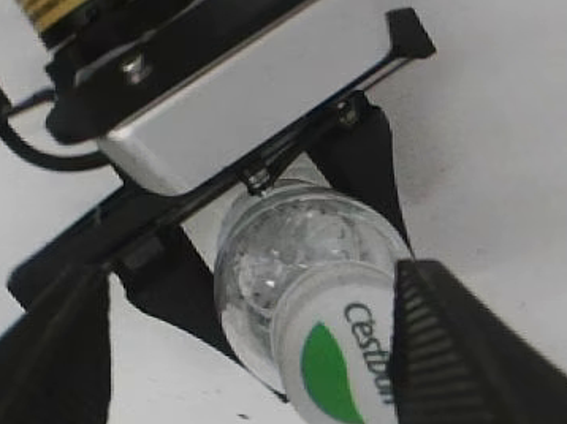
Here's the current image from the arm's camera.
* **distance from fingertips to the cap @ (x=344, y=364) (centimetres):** 3
